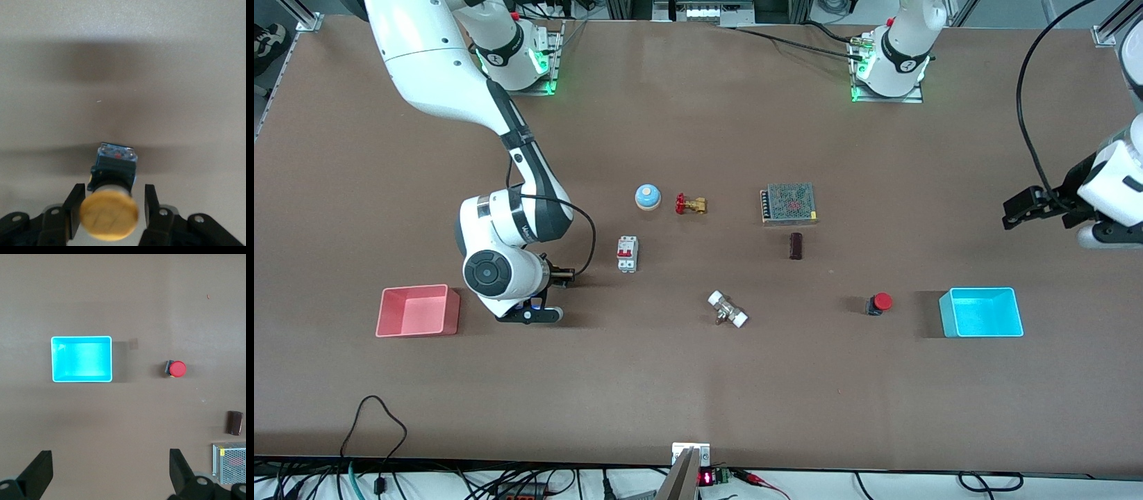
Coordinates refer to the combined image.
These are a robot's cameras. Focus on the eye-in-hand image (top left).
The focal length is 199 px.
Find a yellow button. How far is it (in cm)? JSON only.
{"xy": [109, 210], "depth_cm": 12.1}
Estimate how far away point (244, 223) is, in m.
0.24
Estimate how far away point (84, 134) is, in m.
0.18
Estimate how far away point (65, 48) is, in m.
0.15
